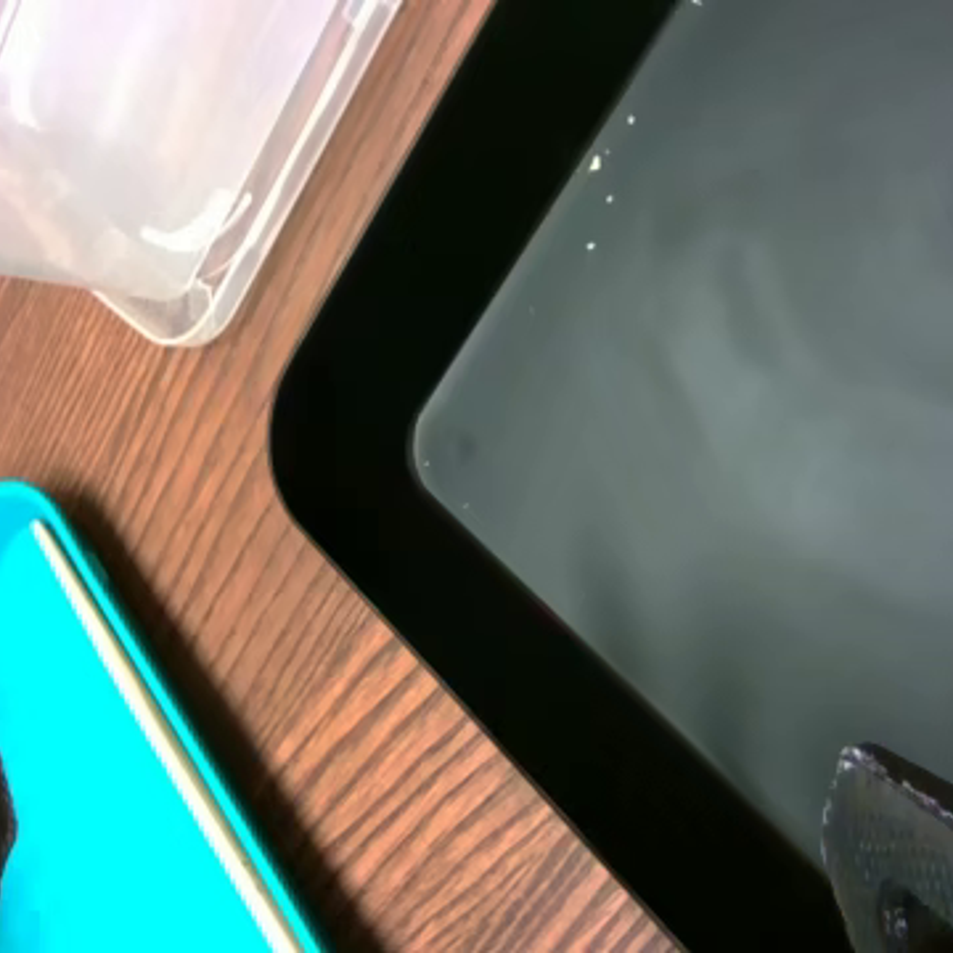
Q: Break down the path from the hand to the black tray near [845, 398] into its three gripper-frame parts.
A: Right 8.2 cm, then up 1.7 cm, then forward 8.3 cm.
